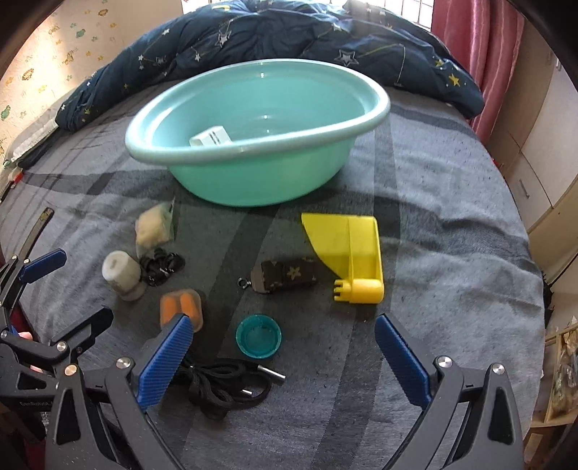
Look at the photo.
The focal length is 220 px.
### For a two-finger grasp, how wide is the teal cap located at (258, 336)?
31 mm.

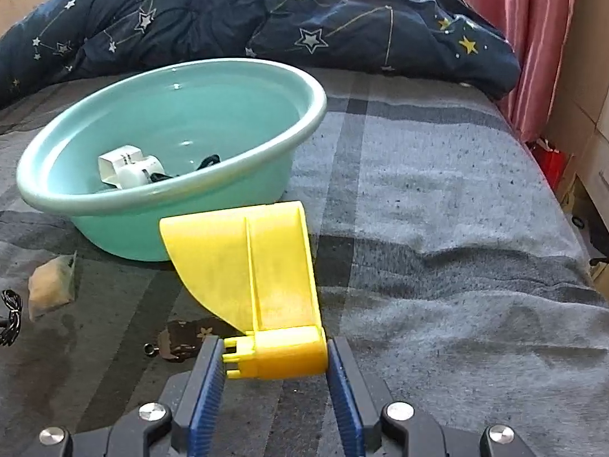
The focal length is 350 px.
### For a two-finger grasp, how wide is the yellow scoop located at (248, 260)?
46 mm.

